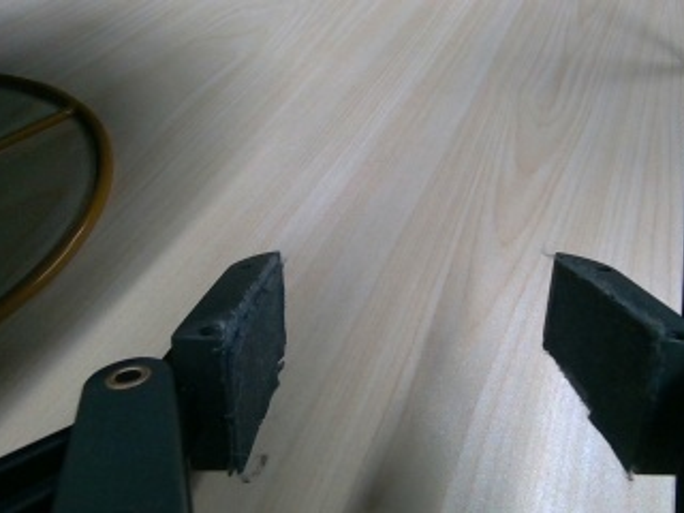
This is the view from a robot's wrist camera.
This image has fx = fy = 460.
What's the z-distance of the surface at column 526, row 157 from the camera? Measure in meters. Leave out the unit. 0.208
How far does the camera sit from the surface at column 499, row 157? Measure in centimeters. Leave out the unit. 20.8
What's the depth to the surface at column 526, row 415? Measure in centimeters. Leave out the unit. 13.9
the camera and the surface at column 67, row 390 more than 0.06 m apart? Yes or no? yes
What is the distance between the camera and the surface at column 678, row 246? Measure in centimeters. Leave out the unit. 17.9
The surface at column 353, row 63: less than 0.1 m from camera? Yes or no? no
